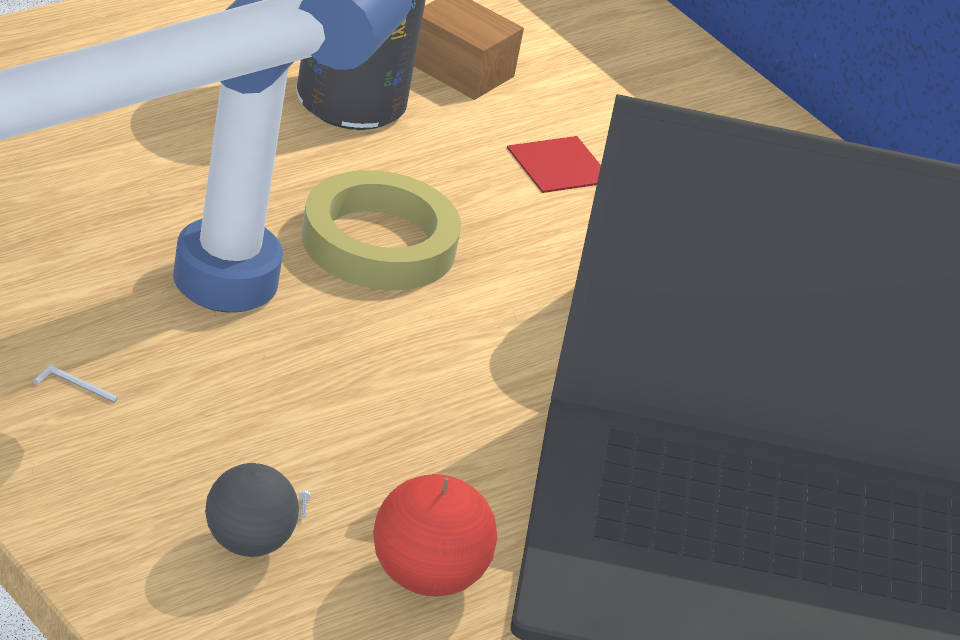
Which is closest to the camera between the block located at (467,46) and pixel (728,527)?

It's pixel (728,527).

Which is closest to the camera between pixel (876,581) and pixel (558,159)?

It's pixel (876,581).

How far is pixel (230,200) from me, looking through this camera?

2.10 m from the camera.

